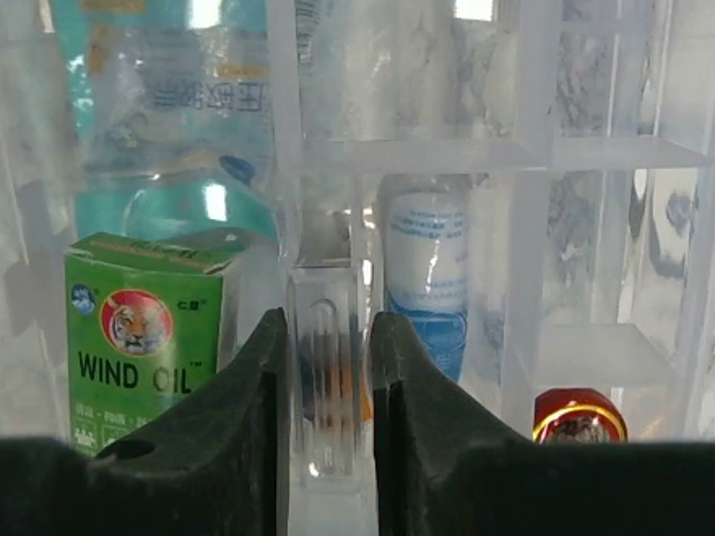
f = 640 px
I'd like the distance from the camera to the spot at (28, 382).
278 millimeters
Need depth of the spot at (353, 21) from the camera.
208 millimeters
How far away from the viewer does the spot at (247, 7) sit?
197 millimeters
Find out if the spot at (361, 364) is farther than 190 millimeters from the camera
no
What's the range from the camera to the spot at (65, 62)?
231 millimeters
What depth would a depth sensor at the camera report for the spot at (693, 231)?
272 millimeters
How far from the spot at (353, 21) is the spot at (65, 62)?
108 millimeters
